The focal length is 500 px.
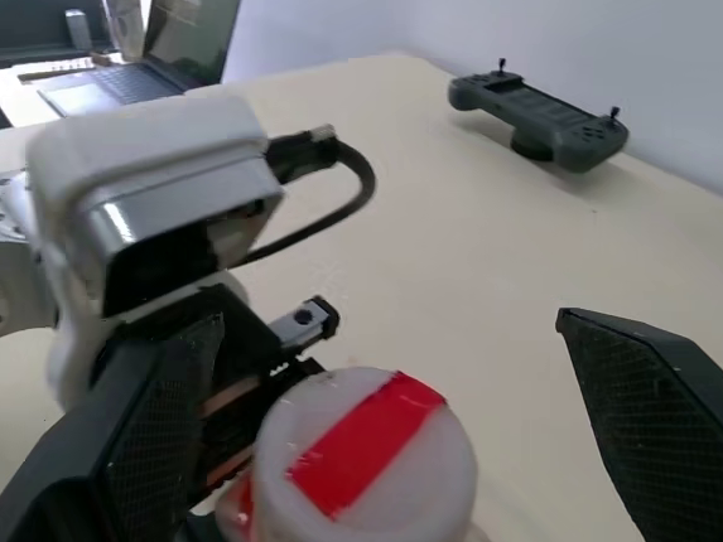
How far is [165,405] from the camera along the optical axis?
0.240 ft

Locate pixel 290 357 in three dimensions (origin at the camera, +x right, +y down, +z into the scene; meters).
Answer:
(-0.022, 0.027, 0.153)

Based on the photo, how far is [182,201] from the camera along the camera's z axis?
0.331ft

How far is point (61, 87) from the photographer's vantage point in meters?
1.030

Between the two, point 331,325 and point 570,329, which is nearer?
point 570,329

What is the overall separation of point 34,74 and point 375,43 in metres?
0.777

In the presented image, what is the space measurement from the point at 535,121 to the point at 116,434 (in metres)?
0.569

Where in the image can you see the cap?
(361,477)

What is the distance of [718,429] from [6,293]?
0.722 feet

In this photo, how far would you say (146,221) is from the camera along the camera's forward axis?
0.315 ft

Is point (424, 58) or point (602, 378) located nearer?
point (602, 378)

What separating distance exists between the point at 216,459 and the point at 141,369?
0.077 meters

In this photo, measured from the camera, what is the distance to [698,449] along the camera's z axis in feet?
0.215

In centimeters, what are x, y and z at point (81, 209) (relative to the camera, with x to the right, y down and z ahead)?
(-5.4, -1.2, 9.4)

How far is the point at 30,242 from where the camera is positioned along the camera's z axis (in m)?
0.171

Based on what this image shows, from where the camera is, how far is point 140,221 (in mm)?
96

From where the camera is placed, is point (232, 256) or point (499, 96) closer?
point (232, 256)

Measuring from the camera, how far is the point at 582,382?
0.095m
